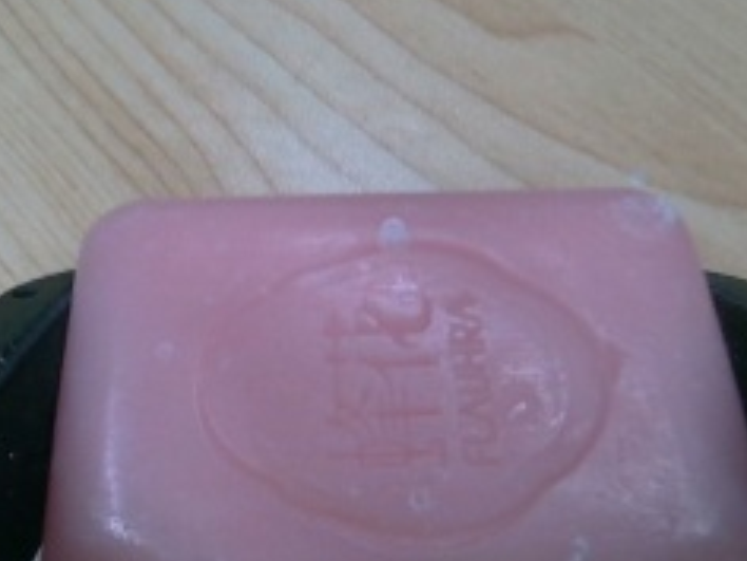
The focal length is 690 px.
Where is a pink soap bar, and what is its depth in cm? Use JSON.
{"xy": [406, 454], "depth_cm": 6.6}
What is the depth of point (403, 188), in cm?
11.6
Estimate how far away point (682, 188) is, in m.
0.117
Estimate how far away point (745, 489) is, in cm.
6.8
